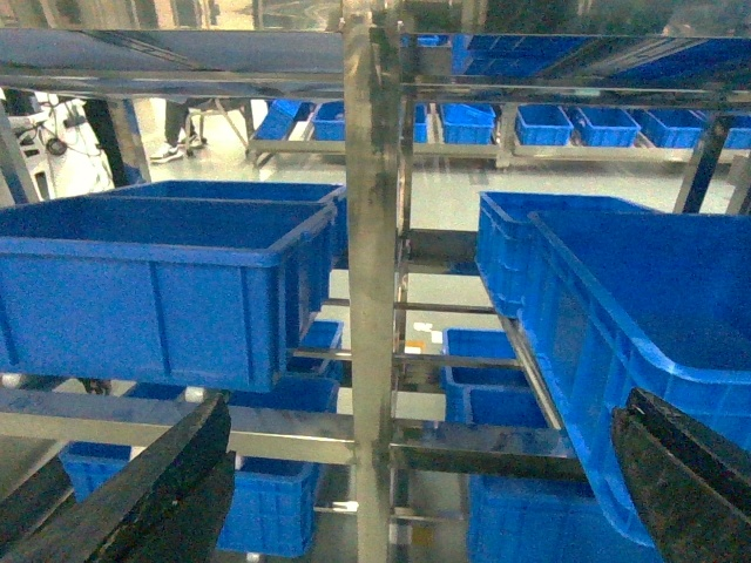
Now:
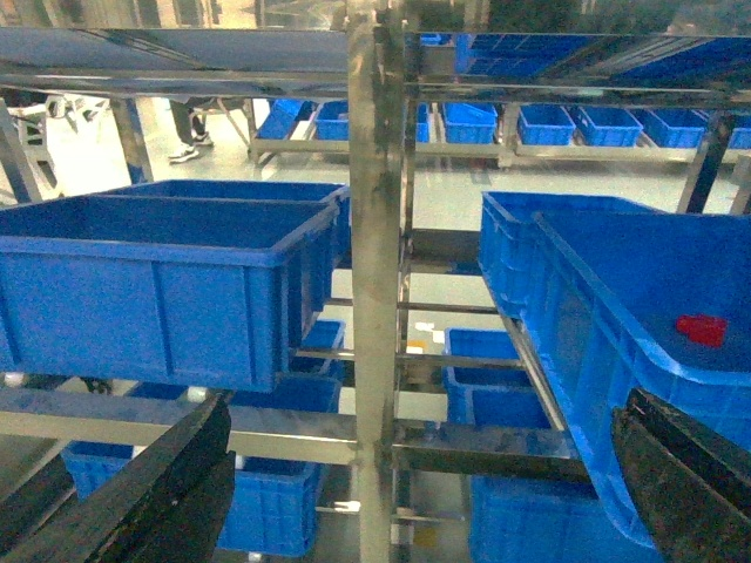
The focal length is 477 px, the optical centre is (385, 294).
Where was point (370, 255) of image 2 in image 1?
[367, 255]
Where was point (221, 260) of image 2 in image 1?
[218, 261]
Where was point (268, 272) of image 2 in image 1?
[265, 273]
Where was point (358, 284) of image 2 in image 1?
[355, 284]
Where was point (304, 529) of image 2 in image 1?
[302, 529]
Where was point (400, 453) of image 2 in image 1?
[398, 452]
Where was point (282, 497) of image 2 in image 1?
[280, 498]
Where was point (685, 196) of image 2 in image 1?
[682, 196]
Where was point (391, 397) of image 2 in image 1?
[388, 396]
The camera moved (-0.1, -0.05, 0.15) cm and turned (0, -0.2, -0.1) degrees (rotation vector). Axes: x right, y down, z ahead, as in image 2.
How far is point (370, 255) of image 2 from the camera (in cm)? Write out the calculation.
Match in image 1: (367, 255)
Lens distortion: small
Without the rotation = (367, 255) rotated by (0, 0.2, 0.1) degrees = (369, 255)
Shift in x = 369 - 370 = -1 px, too small to triangulate
Estimated depth ≈ 37.3 cm
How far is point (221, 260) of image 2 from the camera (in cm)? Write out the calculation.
Match in image 1: (218, 261)
Lens distortion: small
Without the rotation = (218, 261) rotated by (0, 0.2, 0.1) degrees = (220, 261)
Shift in x = 220 - 221 = -1 px, too small to triangulate
Estimated depth ≈ 47.7 cm
